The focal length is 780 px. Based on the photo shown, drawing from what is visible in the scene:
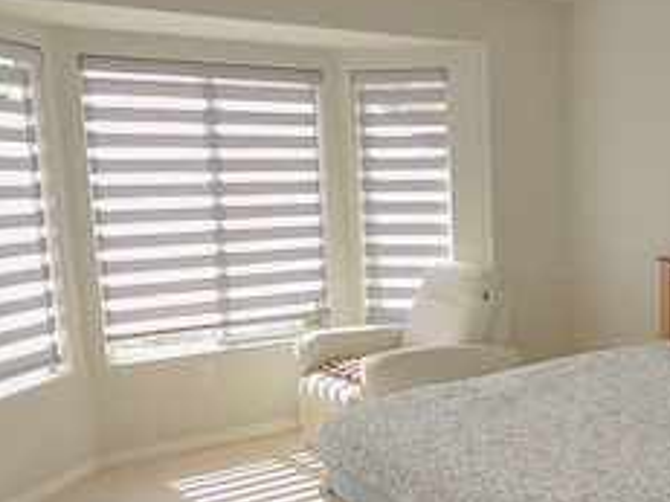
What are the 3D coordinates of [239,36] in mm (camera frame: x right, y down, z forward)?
(-455, -1156, 4485)

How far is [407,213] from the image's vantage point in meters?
4.85

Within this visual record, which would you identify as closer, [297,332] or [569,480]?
[569,480]

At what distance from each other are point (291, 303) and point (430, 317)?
0.97 meters

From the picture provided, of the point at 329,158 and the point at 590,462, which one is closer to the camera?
the point at 590,462

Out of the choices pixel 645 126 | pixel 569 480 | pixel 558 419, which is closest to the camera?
pixel 569 480

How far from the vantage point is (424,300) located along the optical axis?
4488 millimetres

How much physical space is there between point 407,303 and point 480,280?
0.88m

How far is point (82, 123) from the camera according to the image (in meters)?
4.46

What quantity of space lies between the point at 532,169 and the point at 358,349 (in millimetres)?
1532

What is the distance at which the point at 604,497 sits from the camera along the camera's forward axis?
6.74 feet

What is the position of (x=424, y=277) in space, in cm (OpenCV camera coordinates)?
(55, 15, 455)

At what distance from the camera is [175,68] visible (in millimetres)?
4576

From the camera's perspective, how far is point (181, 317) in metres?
4.73

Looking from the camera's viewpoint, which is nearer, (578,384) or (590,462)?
(590,462)

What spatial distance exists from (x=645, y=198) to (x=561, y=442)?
7.42 feet

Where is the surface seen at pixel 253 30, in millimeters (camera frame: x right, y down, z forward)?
(-368, -1150, 4321)

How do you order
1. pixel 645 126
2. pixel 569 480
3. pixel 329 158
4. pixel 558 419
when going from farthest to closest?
pixel 329 158 → pixel 645 126 → pixel 558 419 → pixel 569 480

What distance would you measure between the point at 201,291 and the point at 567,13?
2766 millimetres

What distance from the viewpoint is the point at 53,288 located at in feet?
14.4

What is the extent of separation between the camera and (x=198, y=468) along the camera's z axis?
14.3 ft

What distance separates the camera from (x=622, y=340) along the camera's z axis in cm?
454

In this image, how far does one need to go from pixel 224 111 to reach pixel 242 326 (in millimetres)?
1236
